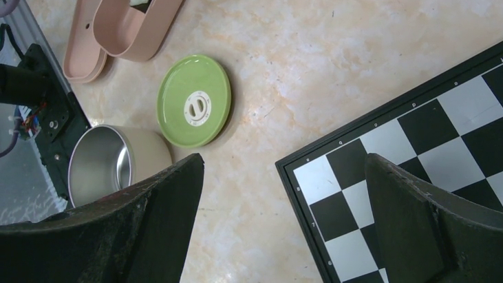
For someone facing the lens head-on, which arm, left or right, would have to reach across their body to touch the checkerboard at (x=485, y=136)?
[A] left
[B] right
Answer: B
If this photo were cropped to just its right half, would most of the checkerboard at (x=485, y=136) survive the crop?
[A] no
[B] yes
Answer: B
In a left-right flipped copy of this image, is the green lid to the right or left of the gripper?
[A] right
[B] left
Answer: A
